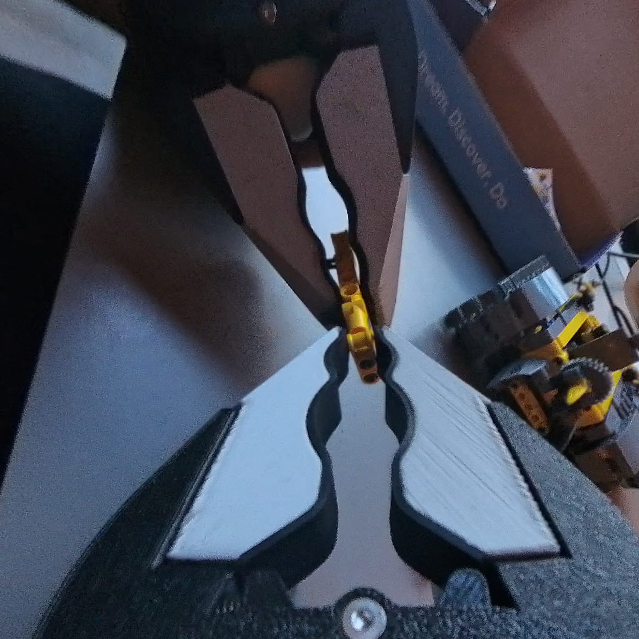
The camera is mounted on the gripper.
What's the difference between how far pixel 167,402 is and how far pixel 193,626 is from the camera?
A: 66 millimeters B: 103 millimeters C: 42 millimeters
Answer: B
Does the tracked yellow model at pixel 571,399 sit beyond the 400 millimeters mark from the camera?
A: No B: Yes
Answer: A
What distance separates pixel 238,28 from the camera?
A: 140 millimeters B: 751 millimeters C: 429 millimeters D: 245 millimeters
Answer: A
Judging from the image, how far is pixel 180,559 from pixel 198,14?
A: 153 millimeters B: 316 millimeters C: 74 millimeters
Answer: A
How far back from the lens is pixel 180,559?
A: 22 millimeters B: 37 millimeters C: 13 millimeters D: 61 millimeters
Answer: D
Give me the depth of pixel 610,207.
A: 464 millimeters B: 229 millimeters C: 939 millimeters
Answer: A
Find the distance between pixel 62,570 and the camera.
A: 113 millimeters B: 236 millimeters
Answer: A
